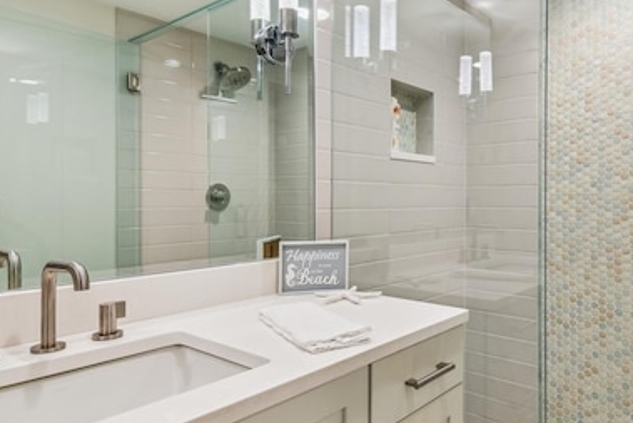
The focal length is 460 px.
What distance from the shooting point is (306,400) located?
2.85 ft

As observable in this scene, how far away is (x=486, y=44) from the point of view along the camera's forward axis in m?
1.50

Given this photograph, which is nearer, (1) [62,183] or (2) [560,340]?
(1) [62,183]

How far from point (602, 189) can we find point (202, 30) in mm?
1814

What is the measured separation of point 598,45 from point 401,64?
1.08m

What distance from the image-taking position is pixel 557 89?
2.16 m

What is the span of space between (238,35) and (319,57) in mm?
340

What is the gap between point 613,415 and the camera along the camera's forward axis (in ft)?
6.36

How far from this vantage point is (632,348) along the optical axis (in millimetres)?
1887

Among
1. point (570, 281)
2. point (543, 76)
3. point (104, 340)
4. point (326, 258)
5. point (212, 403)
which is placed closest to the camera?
point (212, 403)

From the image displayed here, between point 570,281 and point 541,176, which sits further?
point 570,281

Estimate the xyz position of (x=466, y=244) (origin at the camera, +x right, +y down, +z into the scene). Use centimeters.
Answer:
(55, 12, 161)

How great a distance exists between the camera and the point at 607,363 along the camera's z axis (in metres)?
1.96

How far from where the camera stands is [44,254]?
3.93 ft

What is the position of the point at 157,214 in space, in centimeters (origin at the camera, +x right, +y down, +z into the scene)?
(-43, 1, 139)

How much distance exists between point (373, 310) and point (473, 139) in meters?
0.71

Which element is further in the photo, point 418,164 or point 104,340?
point 418,164

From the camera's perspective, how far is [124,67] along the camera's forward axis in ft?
4.26

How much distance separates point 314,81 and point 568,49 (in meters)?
1.35

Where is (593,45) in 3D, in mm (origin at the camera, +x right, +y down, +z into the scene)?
(1337, -799, 2018)

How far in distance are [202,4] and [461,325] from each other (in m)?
1.21

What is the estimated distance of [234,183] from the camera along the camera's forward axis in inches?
62.2

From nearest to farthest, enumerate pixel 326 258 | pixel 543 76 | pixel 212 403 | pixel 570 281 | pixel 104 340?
pixel 212 403 < pixel 104 340 < pixel 543 76 < pixel 326 258 < pixel 570 281
